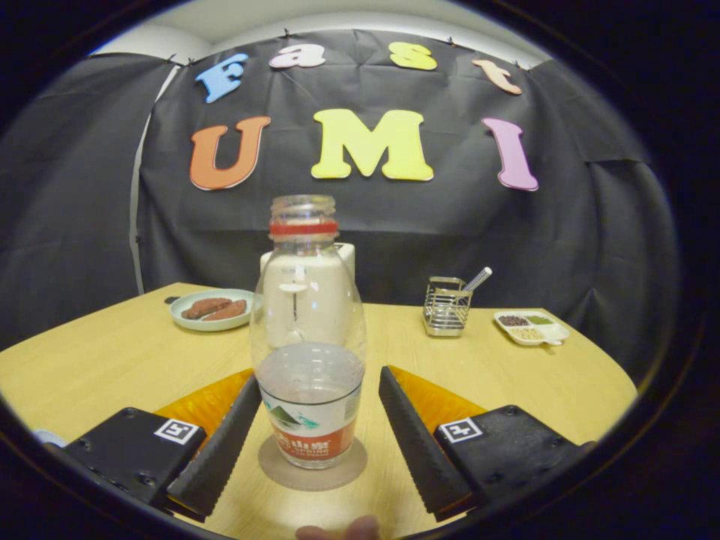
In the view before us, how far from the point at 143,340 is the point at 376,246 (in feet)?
1.917

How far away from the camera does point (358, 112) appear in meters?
0.616

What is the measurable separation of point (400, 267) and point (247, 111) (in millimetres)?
817

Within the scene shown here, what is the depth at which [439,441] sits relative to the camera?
0.069 meters

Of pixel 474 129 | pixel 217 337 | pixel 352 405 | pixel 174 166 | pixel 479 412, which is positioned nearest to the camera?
pixel 479 412

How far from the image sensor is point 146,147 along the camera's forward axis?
639mm

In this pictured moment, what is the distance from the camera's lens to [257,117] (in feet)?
2.102

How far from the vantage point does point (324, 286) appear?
10.4 cm

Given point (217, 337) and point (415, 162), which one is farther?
point (415, 162)

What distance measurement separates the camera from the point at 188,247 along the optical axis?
2.277 feet

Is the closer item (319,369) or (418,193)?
(319,369)

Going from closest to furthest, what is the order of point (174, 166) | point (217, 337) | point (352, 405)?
1. point (352, 405)
2. point (217, 337)
3. point (174, 166)

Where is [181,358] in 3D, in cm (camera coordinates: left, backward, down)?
(26.2, -27.3, 15.4)

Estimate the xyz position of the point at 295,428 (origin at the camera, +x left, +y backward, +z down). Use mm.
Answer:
(31, -104, 99)

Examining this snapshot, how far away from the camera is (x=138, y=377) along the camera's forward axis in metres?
0.204

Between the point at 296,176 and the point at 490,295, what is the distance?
0.672m

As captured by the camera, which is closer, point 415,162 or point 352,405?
point 352,405

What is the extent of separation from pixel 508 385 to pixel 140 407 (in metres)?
0.468

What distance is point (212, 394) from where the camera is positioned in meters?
0.092

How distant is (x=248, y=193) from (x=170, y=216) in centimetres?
35.8

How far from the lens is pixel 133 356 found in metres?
0.245

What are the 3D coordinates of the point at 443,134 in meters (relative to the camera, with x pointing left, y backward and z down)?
(-0.268, -0.596, -0.455)

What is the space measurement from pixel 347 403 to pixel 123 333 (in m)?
0.502
